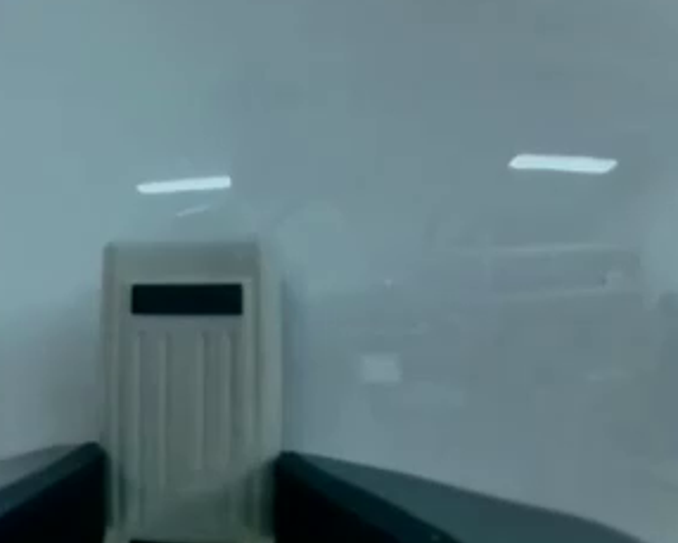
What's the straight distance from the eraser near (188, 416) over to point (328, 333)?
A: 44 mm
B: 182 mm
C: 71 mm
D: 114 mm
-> C: 71 mm
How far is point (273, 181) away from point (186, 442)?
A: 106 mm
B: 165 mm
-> A: 106 mm
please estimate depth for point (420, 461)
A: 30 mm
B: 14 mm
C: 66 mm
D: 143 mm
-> D: 143 mm
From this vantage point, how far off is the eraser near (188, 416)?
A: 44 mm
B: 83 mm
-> B: 83 mm
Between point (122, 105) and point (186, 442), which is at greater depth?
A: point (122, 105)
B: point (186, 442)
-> A: point (122, 105)
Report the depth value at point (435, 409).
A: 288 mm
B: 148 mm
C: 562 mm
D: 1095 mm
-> B: 148 mm
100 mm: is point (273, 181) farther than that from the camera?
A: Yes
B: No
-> A: Yes
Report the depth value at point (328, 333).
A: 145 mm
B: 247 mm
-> A: 145 mm
